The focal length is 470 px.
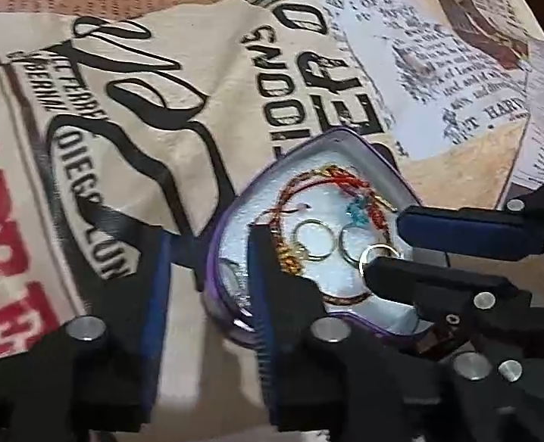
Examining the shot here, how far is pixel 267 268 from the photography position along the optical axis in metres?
0.107

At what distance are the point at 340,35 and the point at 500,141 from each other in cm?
13.0

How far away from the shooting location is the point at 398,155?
256mm

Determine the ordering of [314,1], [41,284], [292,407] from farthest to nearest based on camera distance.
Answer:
[314,1]
[41,284]
[292,407]

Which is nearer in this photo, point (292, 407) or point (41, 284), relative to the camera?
point (292, 407)

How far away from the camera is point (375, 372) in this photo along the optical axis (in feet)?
0.244

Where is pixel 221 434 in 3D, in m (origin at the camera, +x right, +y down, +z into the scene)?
(-0.017, 0.084, 0.166)

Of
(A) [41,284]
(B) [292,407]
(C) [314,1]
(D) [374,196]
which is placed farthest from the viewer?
(C) [314,1]

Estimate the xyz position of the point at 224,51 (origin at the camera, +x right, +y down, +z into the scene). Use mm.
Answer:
(-29, -106, 277)

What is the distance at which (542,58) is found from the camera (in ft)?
1.232

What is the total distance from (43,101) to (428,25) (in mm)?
280

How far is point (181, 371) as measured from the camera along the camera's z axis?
0.178 metres

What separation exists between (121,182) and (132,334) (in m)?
0.120

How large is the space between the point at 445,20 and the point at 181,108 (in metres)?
0.294

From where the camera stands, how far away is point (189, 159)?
8.18 inches

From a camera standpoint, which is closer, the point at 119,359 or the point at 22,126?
the point at 119,359

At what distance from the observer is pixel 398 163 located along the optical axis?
25.4 centimetres

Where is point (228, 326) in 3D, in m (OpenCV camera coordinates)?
(-0.017, 0.044, 0.190)

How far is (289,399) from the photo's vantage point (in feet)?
0.237

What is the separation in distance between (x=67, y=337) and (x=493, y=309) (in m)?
0.116

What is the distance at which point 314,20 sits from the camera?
0.930ft

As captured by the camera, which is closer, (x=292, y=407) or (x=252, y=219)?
(x=292, y=407)

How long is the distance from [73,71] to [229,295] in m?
0.156
